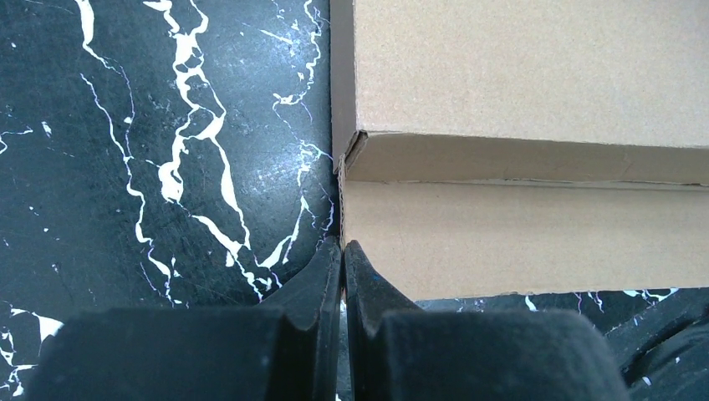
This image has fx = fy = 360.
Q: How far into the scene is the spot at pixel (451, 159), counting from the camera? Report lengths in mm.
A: ~171 mm
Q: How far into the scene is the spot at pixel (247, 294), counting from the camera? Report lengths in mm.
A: ~186 mm
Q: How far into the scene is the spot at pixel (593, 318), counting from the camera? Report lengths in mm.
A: ~218 mm
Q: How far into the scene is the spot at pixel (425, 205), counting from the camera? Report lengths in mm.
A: ~199 mm
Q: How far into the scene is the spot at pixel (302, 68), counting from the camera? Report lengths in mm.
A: ~200 mm
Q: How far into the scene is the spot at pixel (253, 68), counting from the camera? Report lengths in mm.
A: ~196 mm
